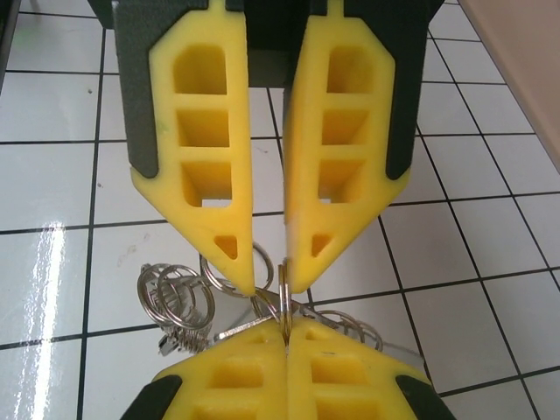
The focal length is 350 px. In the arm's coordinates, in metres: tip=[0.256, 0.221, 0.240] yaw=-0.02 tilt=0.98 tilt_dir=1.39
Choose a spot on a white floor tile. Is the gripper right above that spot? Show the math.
White floor tile: pixel (502, 245)
Where the gripper would land: (223, 382)
Offset right in the image ≈ 0.320 m
Offset up in the image ≈ 0.145 m
Image right, in the arm's axes = (cos(yaw), sin(yaw)) = (cos(-0.02), sin(-0.02)) = (1.000, -0.020)
Image up, in the arm's axes = (-sin(yaw), cos(yaw)) = (0.020, 1.000)
Move = offset right × image right + offset up × image up = 0.320 × (1.000, -0.020) + 0.145 × (0.020, 1.000) = (0.323, 0.139) m
New position = tip + move = (0.256, 0.221) + (0.323, 0.139) = (0.579, 0.360) m
Length of the move = √(0.323² + 0.139²) = 0.352 m
Lined up (within 0.02 m)? 0.352 ≥ 0.02, so no
